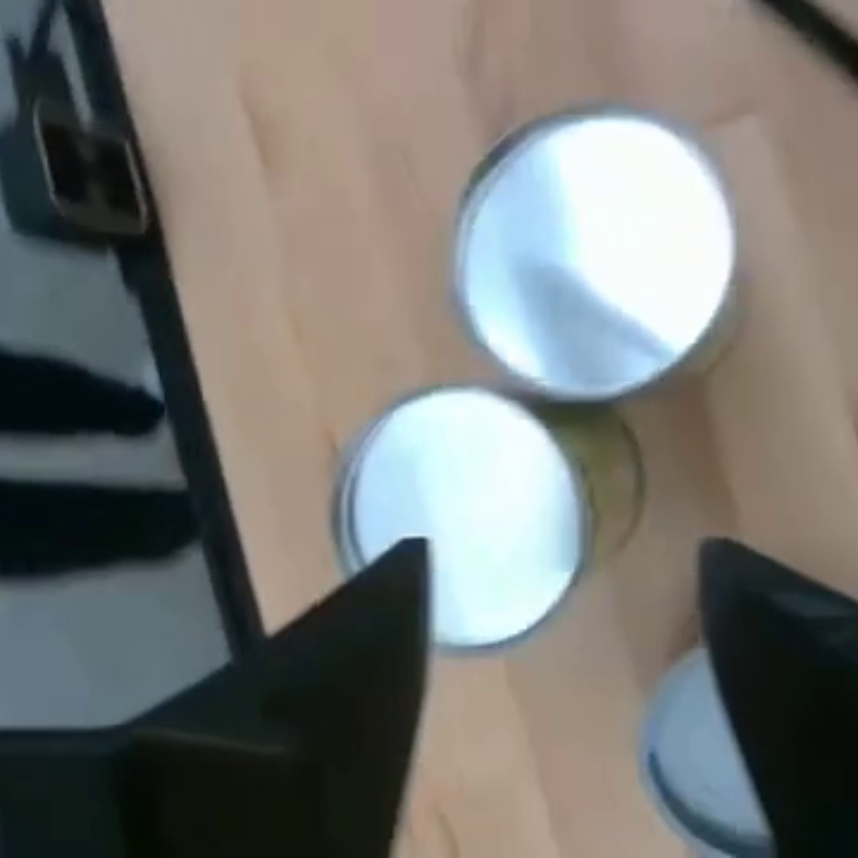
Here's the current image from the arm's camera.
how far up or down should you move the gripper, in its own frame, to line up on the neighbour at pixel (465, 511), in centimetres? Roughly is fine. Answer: 3 down
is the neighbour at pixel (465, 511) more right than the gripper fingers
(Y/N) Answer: N
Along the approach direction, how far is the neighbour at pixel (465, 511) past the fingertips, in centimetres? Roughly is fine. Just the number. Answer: 7
